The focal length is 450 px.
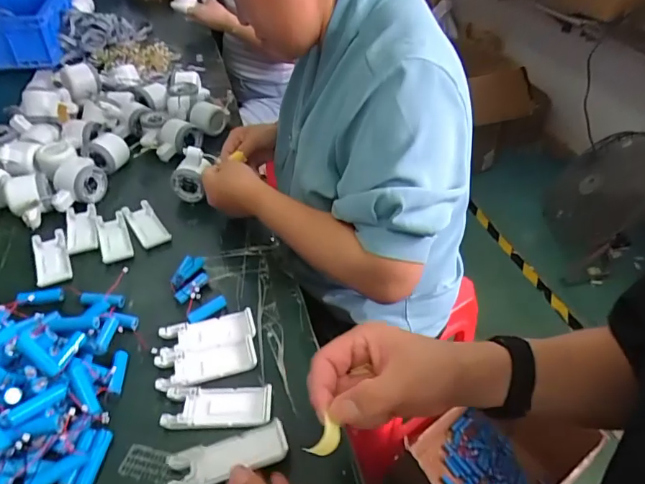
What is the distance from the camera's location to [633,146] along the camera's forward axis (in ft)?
5.257

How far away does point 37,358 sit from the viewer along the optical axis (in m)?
0.423

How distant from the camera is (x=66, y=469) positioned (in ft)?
1.280

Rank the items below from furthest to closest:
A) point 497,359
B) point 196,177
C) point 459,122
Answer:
point 196,177 > point 459,122 > point 497,359

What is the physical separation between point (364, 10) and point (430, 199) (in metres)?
0.249

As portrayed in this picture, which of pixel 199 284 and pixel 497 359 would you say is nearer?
pixel 497 359

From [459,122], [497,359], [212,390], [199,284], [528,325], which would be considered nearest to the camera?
[497,359]

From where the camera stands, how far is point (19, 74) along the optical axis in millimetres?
1174

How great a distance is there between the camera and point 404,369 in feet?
0.982

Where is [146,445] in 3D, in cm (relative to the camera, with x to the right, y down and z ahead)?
(-16.8, 19.4, 43.4)

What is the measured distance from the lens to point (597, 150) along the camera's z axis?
1.749 m

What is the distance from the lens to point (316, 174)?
1.941 feet

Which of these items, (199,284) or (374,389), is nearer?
(374,389)

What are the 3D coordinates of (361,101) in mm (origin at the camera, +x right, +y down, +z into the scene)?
(43, -153, 493)

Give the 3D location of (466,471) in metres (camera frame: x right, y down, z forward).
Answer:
(0.370, 0.588, 1.164)

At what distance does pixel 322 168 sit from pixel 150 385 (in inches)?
12.59

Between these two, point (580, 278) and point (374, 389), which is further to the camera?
point (580, 278)

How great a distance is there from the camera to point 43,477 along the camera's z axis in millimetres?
387

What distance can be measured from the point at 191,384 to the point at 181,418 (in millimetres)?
38

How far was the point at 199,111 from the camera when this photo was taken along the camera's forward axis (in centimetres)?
86.4

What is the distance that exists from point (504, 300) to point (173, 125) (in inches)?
62.27

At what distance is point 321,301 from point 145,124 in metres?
0.469

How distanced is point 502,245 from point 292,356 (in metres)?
1.676
